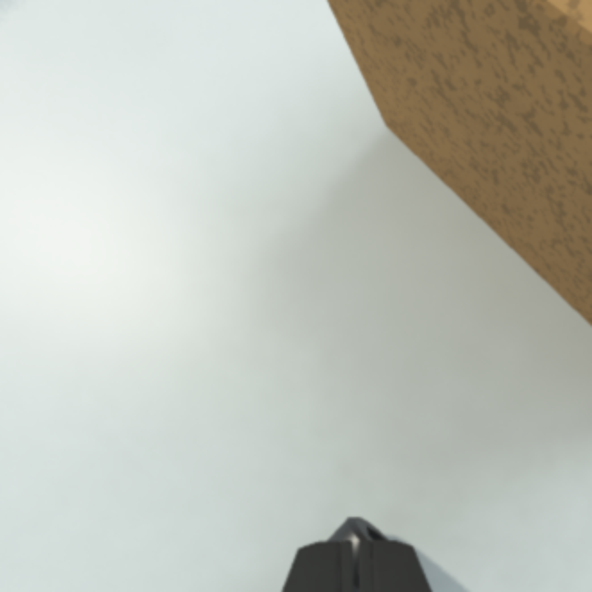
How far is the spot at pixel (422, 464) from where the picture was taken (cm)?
14.3 cm

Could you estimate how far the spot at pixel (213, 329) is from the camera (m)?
0.179 m

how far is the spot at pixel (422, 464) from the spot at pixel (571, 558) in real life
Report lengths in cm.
3.7 cm

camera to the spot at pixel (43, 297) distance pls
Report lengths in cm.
20.7 cm

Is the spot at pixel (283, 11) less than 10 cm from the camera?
No

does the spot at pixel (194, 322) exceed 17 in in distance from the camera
No

